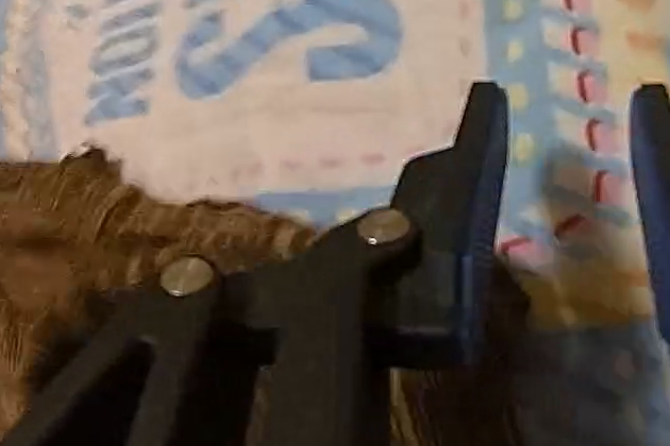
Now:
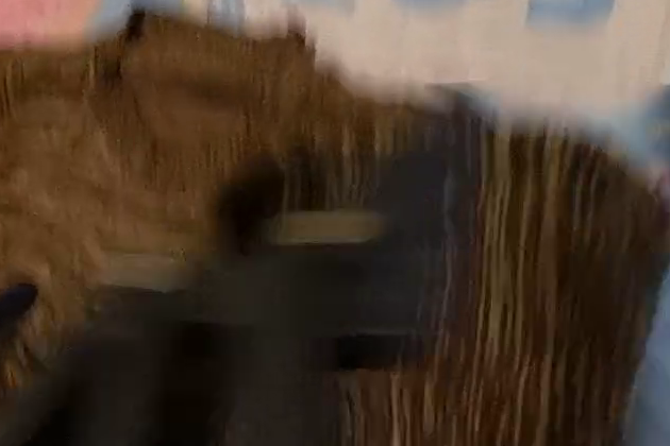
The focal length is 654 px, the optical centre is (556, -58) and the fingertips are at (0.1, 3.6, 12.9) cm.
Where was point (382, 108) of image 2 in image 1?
[180, 212]
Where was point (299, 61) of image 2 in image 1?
[99, 180]
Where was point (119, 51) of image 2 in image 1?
out of view
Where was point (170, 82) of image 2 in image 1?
[5, 239]
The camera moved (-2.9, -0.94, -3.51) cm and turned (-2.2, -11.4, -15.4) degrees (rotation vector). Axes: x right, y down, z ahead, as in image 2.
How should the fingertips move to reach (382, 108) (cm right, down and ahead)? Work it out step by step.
Same point in image 1: (180, 212)
Lens distortion: too large to triangulate
Depth: about 19.3 cm
Right of the camera: about -5.4 cm
Down from the camera: about 5.2 cm
Offset = (right, down, depth) - fingertips = (-5.4, 5.2, 19.3) - (0.1, 3.6, 12.9) = (-5.5, 1.6, 6.4) cm
If I closed now, would that point be between the fingertips? no
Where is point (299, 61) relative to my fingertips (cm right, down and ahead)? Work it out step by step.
Same point in image 1: (99, 180)
Lens distortion: too large to triangulate
Depth: about 21.7 cm
Right of the camera: about -9.1 cm
Down from the camera: about 4.2 cm
Offset = (right, down, depth) - fingertips = (-9.1, 4.2, 21.7) - (0.1, 3.6, 12.9) = (-9.2, 0.6, 8.8) cm
If I closed now, would that point be between the fingertips? no
